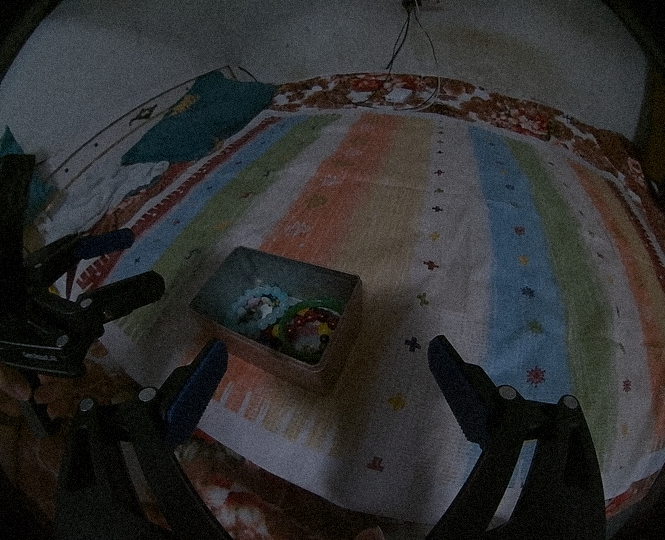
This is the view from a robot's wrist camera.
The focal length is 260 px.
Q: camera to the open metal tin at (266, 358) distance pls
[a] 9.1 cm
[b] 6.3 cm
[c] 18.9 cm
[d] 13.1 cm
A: c
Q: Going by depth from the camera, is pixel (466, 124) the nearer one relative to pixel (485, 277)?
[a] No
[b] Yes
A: a
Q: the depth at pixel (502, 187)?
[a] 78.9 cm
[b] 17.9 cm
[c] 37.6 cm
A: c
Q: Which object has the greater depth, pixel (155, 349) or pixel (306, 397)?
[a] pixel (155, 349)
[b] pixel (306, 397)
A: a
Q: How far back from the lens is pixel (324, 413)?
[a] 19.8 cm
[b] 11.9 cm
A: a
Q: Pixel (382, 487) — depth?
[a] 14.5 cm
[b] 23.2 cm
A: a
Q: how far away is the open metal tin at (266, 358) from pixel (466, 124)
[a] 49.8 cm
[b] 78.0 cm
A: b
